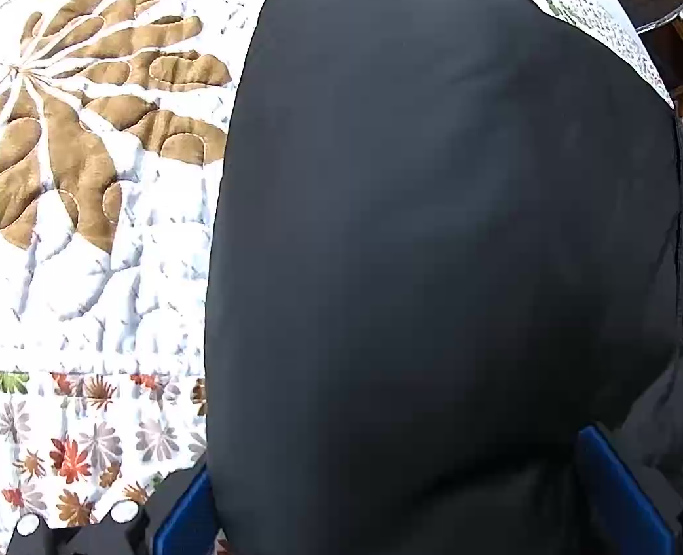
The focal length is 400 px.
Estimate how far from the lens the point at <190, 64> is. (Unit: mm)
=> About 143 mm
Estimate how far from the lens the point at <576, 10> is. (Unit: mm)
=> About 418 mm
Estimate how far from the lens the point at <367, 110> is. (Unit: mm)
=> About 93 mm
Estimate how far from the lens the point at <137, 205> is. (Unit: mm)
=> About 116 mm
